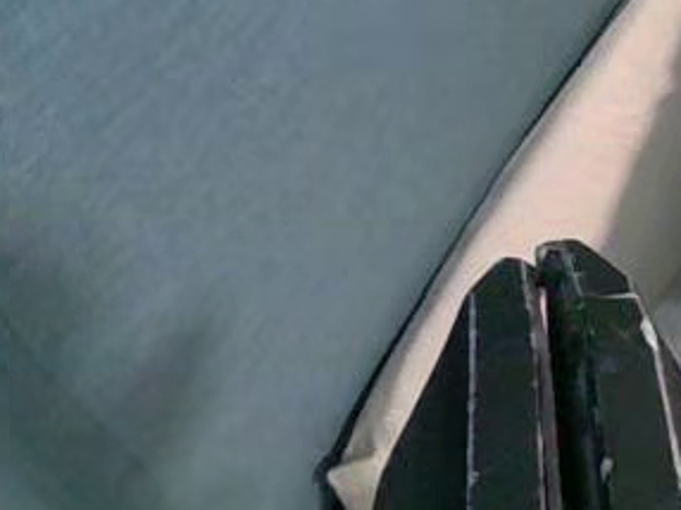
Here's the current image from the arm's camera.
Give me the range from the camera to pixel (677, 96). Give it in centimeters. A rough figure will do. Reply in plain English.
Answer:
Pixel (677, 96) sits 52 centimeters from the camera.
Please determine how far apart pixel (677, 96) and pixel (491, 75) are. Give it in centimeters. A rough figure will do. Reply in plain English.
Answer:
distance from pixel (677, 96) to pixel (491, 75) is roughly 16 centimeters
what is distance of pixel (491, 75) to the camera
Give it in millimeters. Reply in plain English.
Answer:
Pixel (491, 75) appears at a camera distance of 420 millimeters.
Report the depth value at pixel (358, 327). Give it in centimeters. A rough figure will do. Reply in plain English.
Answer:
Pixel (358, 327) sits 43 centimeters from the camera.
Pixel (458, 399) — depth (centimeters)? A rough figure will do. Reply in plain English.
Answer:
From the viewpoint of this photo, pixel (458, 399) is 8 centimeters away.
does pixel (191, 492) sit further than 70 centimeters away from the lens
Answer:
No.
